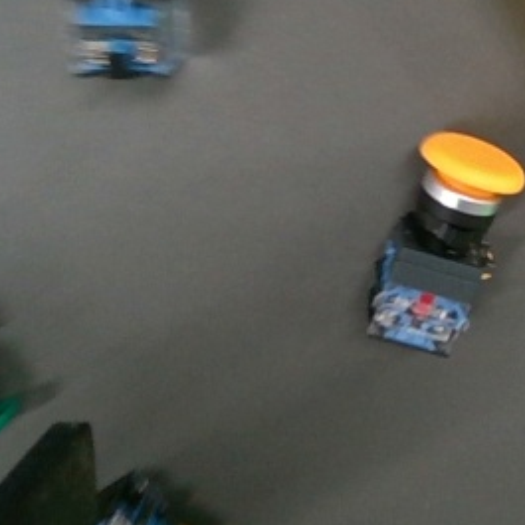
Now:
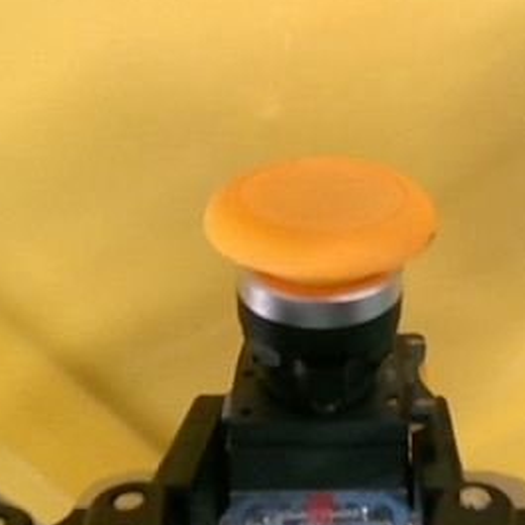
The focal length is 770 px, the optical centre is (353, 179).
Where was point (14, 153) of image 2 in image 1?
out of view
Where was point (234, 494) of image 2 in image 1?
on the gripper
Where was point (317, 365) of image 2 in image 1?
moved
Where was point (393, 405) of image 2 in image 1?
moved
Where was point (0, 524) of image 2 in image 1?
on the gripper
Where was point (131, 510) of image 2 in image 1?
on the gripper
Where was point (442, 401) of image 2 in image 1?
on the gripper
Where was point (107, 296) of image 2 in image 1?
out of view
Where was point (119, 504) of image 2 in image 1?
on the gripper
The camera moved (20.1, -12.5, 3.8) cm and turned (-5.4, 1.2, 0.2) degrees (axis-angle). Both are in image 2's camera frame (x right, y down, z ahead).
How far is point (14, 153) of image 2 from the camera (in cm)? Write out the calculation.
Match in image 1: out of view, so can't triangulate
Depth: about 20.9 cm
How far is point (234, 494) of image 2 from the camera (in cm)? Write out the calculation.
Match in image 1: it moves with the camera, so can't triangulate
Depth: about 13.7 cm
